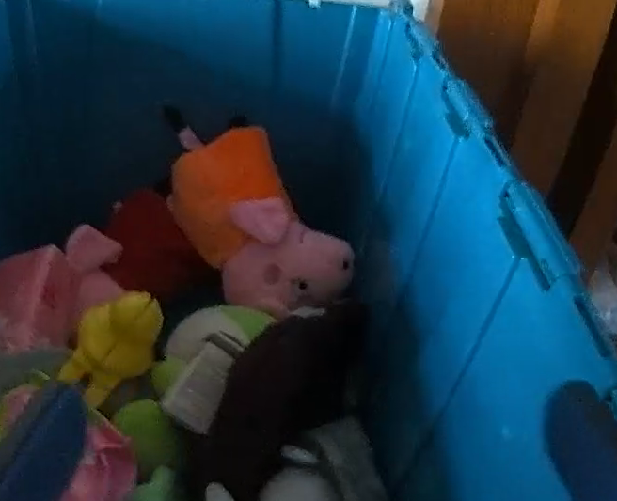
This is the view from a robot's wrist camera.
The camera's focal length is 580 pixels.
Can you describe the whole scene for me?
A blue plastic bin with a hinged edge holds a jumble of plush toys. A pink pig in orange lies near the back, with red, yellow, green, pink and dark brown items around it. Brown wooden-looking surfaces are visible outside the bin at the upper right, and dark blue tips poke in at the bottom corners.
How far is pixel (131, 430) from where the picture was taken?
About 0.327 m.
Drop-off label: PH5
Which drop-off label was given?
The drop-off label is PH5.
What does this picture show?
It shows a blue plastic bin with a pile of soft toys inside, including a pink pig in an orange outfit.
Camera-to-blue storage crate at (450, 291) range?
About 0.302 m.
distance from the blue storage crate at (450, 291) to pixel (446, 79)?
About 0.136 m.
